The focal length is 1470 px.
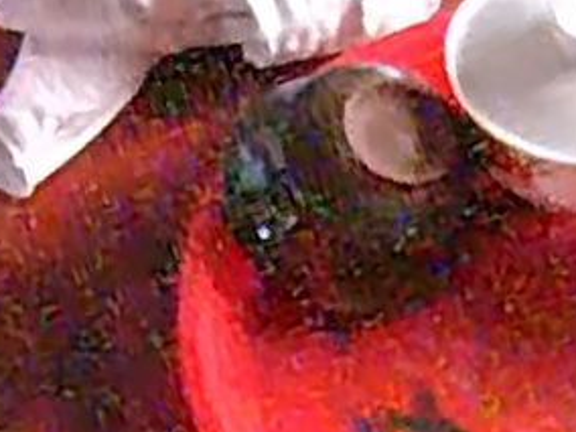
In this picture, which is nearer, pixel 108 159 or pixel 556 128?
pixel 556 128

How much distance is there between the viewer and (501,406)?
467 mm

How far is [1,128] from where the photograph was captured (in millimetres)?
535

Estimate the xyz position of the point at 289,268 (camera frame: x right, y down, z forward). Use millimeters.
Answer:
(0, 17, 490)

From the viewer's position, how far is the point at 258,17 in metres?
0.542

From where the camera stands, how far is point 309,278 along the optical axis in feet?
1.603

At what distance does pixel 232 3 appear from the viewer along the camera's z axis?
0.541 m

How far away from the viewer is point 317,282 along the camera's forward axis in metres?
0.488

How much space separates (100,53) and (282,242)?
0.367 ft

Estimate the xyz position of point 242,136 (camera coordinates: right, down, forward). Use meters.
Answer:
(-0.016, -0.028, 0.513)

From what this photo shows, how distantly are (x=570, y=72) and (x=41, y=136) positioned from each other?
0.199 meters

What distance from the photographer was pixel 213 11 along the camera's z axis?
0.541 meters

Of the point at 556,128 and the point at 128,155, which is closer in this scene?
the point at 556,128

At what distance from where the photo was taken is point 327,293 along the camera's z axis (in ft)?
1.596

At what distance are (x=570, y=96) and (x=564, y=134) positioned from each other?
0.041ft

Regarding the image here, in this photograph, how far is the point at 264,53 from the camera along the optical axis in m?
0.546

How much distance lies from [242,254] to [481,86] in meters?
0.097

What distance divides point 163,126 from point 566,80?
0.152 m

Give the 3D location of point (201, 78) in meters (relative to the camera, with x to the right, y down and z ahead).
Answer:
(-0.032, -0.051, 0.544)
